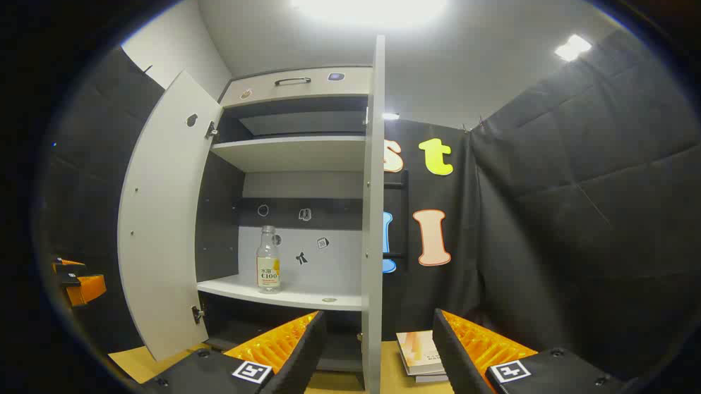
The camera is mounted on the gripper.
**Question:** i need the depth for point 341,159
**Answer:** Around 79.4 cm

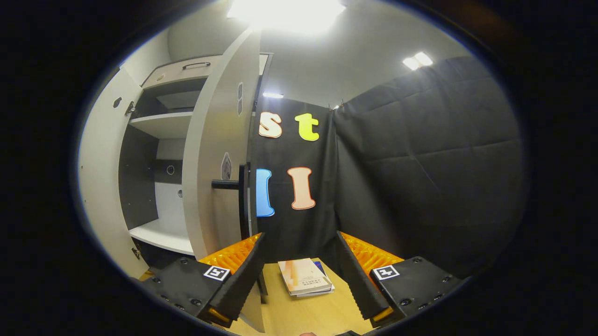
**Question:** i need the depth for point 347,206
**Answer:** Around 91.0 cm

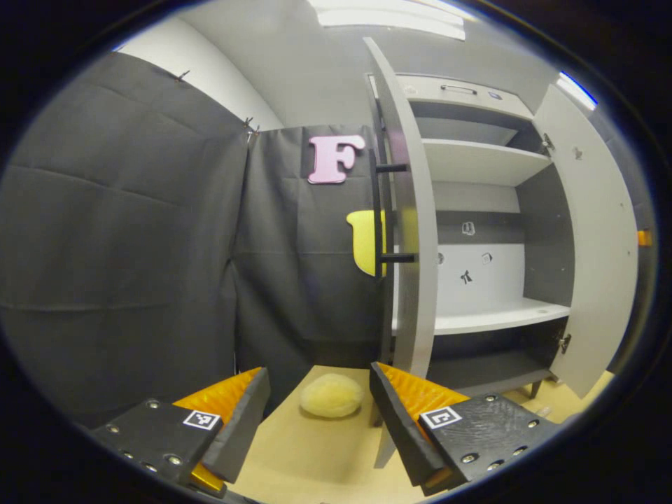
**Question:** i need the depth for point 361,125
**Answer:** Around 118.2 cm

